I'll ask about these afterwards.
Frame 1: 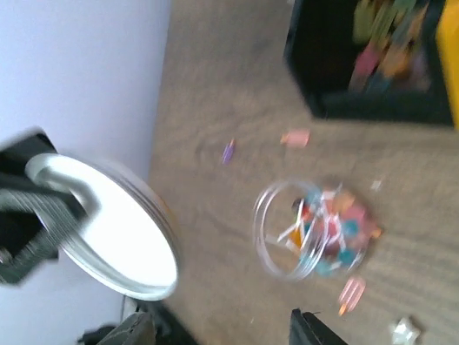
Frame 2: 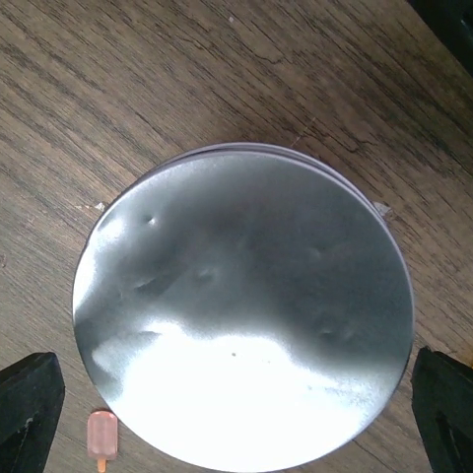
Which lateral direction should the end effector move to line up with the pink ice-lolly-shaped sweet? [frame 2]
left
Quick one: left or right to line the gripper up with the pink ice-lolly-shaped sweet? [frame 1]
right
